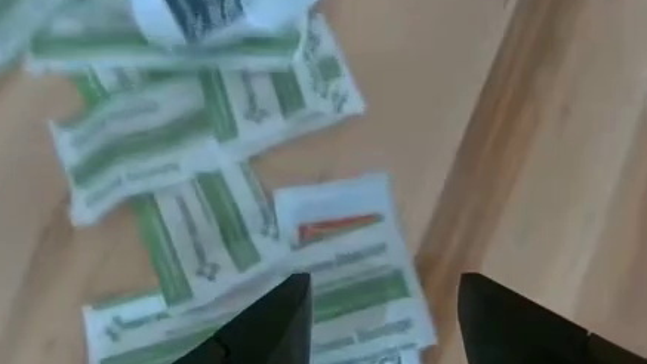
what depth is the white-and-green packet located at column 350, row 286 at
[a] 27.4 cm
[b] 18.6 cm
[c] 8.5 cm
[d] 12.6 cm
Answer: d
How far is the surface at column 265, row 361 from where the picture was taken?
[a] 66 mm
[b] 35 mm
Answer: a
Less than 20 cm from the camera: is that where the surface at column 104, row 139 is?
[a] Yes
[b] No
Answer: a
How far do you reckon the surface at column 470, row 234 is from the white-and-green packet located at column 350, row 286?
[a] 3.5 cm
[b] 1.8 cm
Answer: a
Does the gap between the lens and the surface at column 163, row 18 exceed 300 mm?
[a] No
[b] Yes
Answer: a
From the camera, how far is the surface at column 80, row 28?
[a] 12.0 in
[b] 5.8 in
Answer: b
